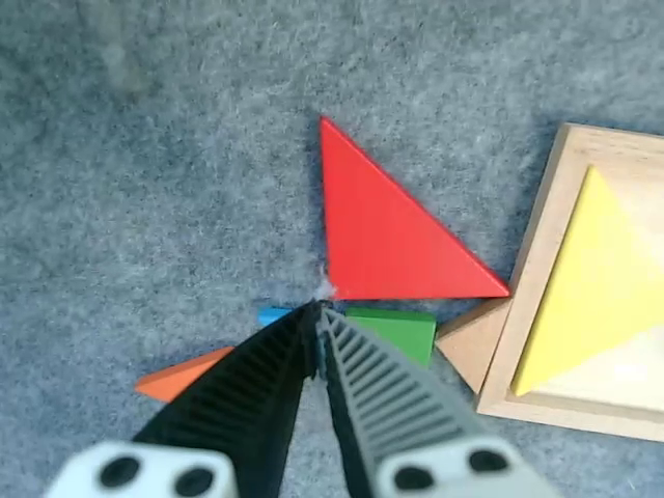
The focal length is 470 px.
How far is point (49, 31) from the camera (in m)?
0.15
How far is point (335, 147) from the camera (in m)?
0.15
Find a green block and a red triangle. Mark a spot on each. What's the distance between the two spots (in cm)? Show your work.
Green block: pixel (398, 329), depth ~ 18.0 cm
Red triangle: pixel (379, 239), depth ~ 16.5 cm
Offset in the image plane ~ 3.5 cm
Depth offset = 18.0 - 16.5 = 1.5 cm
Straight-line distance = sqrt(offset in the image plane**2 + depth offset**2) = sqrt(3.5**2 + 1.5**2) = 3.8 cm
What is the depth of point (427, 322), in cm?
17.9
